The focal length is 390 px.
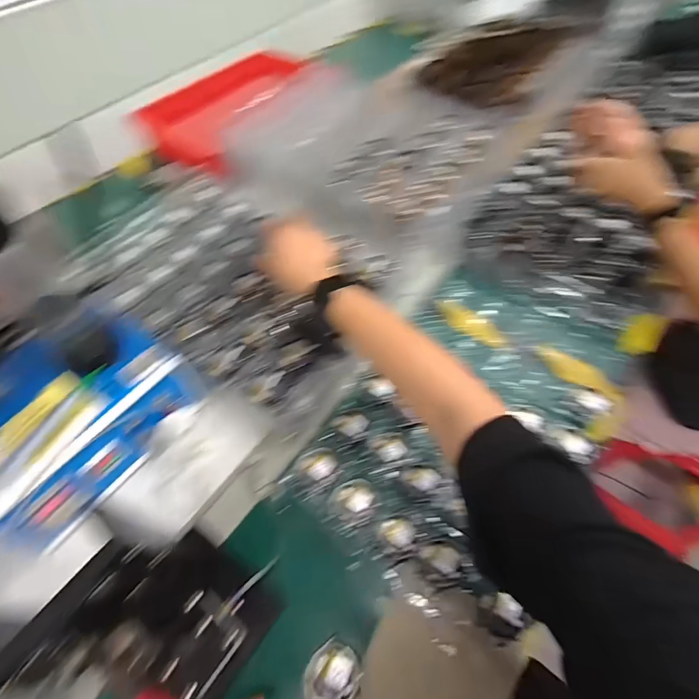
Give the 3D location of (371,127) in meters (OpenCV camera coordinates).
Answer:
(0.039, -0.404, 0.727)

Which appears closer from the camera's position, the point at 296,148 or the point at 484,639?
the point at 484,639

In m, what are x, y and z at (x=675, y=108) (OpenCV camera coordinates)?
(0.764, -0.564, 0.956)

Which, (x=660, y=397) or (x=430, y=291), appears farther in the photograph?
(x=660, y=397)

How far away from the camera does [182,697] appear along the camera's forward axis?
301 millimetres

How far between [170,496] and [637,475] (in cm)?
123.5

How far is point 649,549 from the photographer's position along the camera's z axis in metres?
0.216

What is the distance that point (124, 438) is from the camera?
0.434 metres

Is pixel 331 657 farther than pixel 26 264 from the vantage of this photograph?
No

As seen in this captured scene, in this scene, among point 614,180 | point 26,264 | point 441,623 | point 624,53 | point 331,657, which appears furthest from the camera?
point 624,53

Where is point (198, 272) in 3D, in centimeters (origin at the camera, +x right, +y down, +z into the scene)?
(-23.4, -11.9, 60.5)

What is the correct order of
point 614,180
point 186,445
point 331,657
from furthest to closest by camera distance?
point 614,180 → point 186,445 → point 331,657

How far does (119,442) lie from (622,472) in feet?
4.245

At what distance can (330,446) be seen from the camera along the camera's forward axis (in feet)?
1.603

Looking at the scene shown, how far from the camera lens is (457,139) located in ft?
2.204

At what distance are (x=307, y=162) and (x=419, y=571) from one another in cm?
66.8

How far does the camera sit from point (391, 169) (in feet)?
2.222

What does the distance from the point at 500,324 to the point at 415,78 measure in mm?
698

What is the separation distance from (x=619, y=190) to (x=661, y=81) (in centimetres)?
68.9

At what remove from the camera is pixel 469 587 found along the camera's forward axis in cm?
39.4

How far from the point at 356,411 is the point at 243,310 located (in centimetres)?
20.6

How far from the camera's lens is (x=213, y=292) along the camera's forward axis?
1.848 feet

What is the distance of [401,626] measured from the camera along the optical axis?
1.276 ft
